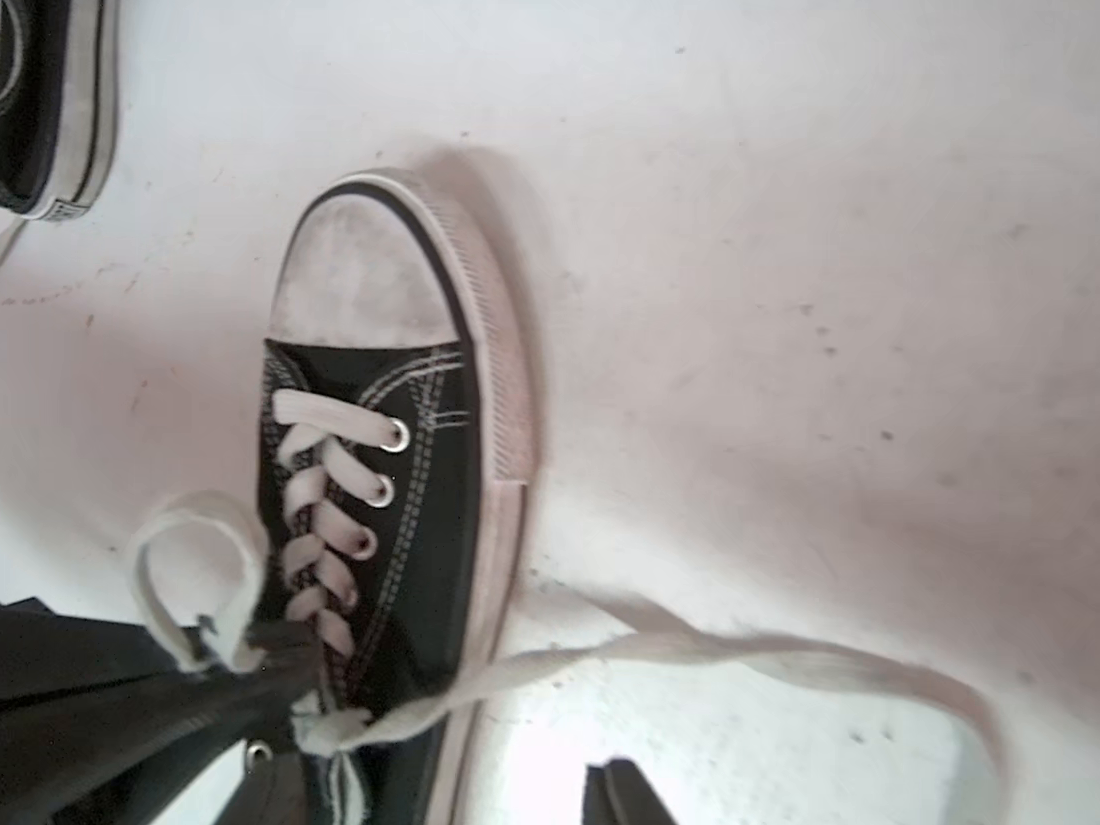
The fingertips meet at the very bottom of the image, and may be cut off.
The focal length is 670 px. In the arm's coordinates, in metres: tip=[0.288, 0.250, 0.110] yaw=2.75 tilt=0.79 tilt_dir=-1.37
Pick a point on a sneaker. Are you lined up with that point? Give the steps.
Sneaker: at (37, 140)
Where the gripper would land if lowered vertically: (639, 680)
Gap right in the picture: about -0.256 m
Gap up in the picture: about 0.200 m
Picture right, in the arm's axes = (cos(yaw), sin(yaw)) = (cos(2.75), sin(2.75)) = (-0.924, 0.382)
Picture up, in the arm's axes = (-sin(yaw), cos(yaw)) = (-0.382, -0.924)
Move = gap right * picture right + gap up * picture up = -0.256 * (-0.924, 0.382) + 0.200 * (-0.382, -0.924) = (0.160, -0.283) m
Goal = tip + move = (0.288, 0.250) + (0.160, -0.283) = (0.448, -0.033) m
Distance to move = sqrt(0.160^2 + (-0.283)^2) = 0.325 m
Lined up (within 0.02 m)? 0.325 >= 0.02, so no
